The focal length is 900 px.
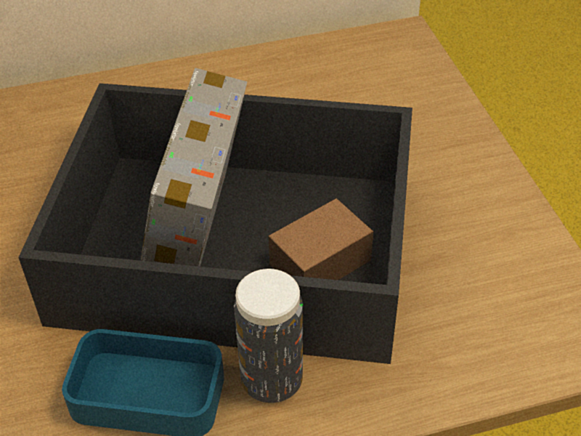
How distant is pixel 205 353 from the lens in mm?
977

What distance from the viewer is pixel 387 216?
114.4 centimetres

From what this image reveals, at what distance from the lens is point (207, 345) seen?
3.165 ft

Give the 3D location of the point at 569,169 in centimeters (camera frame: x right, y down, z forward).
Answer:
(78.2, -13.6, 252.5)

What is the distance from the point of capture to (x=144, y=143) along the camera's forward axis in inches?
47.34

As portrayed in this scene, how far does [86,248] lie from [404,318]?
1.309 ft

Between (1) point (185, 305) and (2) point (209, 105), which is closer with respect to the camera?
(1) point (185, 305)

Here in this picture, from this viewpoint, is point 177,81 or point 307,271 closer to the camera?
point 307,271

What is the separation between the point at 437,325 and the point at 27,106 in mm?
683

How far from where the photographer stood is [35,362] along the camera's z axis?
3.280ft

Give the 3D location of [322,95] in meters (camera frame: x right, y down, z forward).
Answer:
(0.046, -0.180, 1.321)

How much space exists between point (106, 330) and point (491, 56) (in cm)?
219.3

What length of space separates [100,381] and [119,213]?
255mm

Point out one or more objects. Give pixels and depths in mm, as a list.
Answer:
- box [322,244]: 1042 mm

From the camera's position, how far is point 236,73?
1360 mm

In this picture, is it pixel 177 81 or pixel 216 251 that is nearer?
pixel 216 251

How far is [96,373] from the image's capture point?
985 millimetres

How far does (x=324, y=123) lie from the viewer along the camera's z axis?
113.3cm
